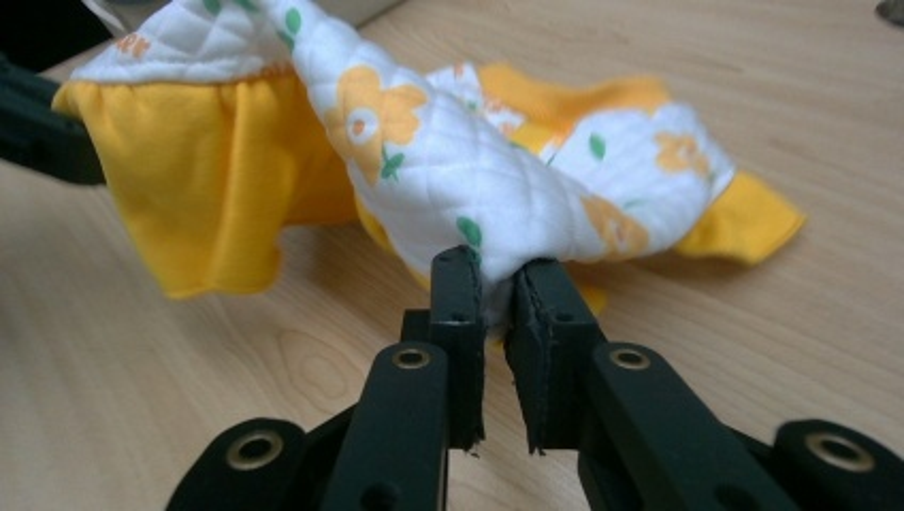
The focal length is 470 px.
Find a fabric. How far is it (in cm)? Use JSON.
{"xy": [265, 126], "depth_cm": 15.0}
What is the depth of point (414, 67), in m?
0.323
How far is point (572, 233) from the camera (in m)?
0.114
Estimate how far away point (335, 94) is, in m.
0.116
